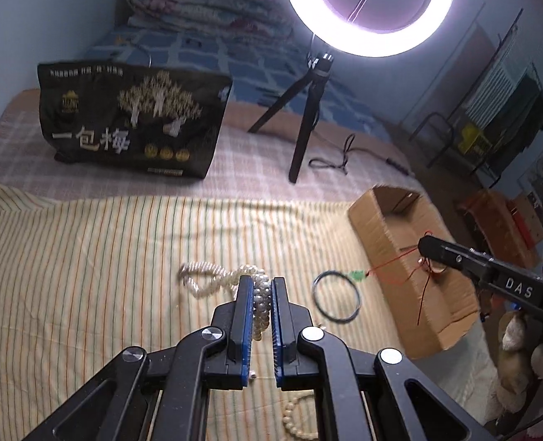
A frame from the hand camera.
Q1. If I'm looking through this camera, how far away is the spot at pixel (61,336)? [mm] Roughly is fine.
A1. About 156 millimeters.

Q2. What distance separates the spot at pixel (132,126) from the spot at pixel (413,159)? [mm] Roughly is fine.
A2. 1907 millimeters

Q3. distance camera the spot at pixel (413,159)
[mm] Roughly is fine.
A3. 1667 millimeters from the camera.

Q4. Range to the spot at pixel (132,126)? [mm] Roughly is fine.
A4. Its depth is about 250 millimeters.

